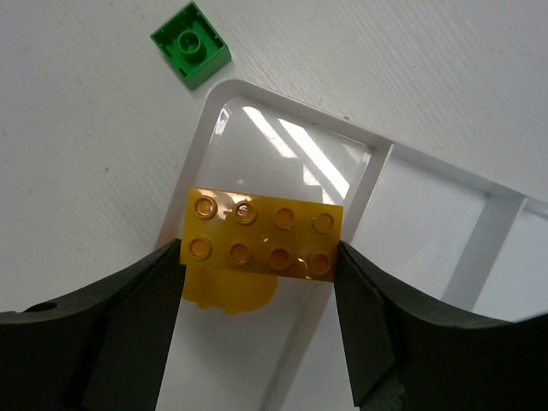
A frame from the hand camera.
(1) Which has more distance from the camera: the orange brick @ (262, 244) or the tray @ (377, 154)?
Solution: the tray
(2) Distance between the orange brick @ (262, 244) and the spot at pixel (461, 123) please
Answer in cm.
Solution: 16.0 cm
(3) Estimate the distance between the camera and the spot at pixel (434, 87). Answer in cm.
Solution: 20.9 cm
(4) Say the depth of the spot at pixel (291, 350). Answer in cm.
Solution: 22.7 cm
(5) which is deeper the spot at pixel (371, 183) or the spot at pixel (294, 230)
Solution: the spot at pixel (371, 183)
